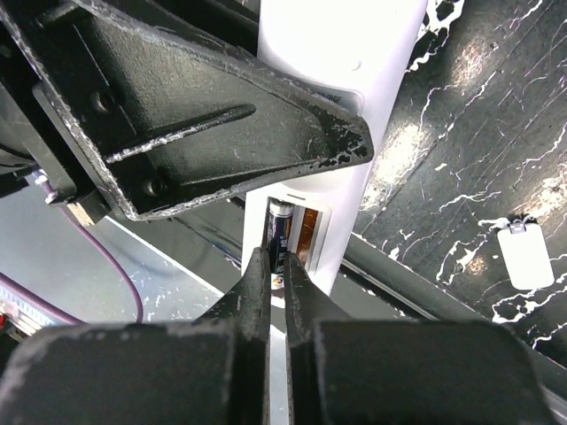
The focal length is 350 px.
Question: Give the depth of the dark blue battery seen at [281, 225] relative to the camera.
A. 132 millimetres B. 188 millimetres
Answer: A. 132 millimetres

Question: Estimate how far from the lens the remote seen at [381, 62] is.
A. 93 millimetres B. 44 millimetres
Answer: A. 93 millimetres

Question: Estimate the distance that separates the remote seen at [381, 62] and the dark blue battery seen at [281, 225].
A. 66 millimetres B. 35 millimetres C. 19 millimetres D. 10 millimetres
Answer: A. 66 millimetres

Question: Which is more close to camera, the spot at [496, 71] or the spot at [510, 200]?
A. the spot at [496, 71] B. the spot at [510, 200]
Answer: A. the spot at [496, 71]

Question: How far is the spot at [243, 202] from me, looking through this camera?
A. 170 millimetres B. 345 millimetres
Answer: B. 345 millimetres

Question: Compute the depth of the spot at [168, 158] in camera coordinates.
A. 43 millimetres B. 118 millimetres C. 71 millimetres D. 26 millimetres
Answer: B. 118 millimetres

